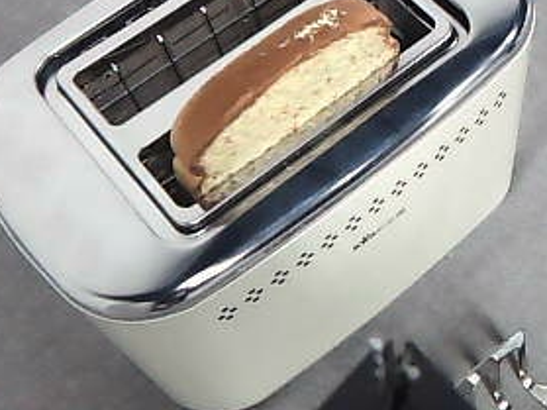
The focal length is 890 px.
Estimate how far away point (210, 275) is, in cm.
35.5
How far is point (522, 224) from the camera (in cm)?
55.3
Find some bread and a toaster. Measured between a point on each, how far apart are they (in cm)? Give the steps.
Bread: pixel (287, 85), depth: about 33.9 cm
Toaster: pixel (226, 295), depth: about 36.6 cm
Offset in the image plane: about 8.8 cm
Depth offset = 36.6 - 33.9 = 2.7 cm
Distance = sqrt(offset in the image plane^2 + depth offset^2) = sqrt(8.8^2 + 2.7^2) = 9.2 cm
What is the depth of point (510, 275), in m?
0.538
